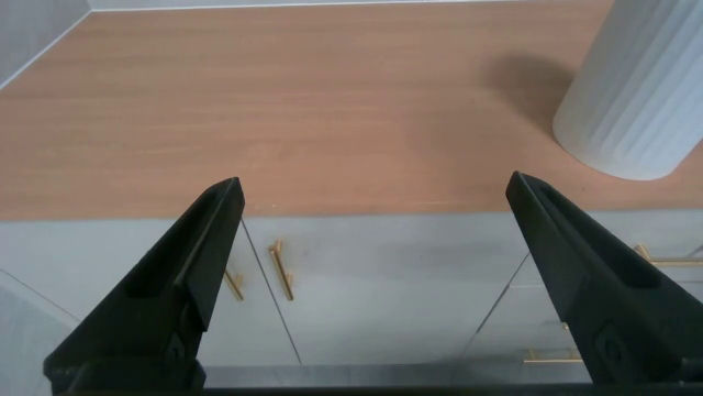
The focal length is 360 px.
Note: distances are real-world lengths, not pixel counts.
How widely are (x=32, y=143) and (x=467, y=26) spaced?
0.779m

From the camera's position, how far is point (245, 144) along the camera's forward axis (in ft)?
1.564

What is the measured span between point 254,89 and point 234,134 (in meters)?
0.114

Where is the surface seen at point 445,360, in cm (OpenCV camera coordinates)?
(28.1, 46.7, 104.4)

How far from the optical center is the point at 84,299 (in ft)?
1.929

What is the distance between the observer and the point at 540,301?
689 mm

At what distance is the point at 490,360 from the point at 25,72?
1289 mm

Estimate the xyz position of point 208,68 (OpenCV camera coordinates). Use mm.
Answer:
(-246, -230, 611)

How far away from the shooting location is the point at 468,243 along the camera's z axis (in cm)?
49.2

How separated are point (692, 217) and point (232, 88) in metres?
0.687

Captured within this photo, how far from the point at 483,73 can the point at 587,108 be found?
217mm

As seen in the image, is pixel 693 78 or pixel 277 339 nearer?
pixel 693 78

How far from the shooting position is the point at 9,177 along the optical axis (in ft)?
1.462

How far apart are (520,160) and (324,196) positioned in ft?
0.847

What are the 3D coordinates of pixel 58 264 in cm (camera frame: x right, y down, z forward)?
(-40.5, 8.7, 48.6)

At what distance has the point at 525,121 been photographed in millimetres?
513

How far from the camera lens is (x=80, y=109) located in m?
0.537

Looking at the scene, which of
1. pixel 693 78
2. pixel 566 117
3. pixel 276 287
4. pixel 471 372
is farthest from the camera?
pixel 471 372

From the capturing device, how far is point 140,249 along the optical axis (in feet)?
1.474

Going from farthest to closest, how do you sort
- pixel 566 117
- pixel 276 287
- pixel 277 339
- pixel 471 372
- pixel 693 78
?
pixel 471 372
pixel 277 339
pixel 276 287
pixel 566 117
pixel 693 78

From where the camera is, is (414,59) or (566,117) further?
(414,59)

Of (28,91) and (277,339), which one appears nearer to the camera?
(28,91)

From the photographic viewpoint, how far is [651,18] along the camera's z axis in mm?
333
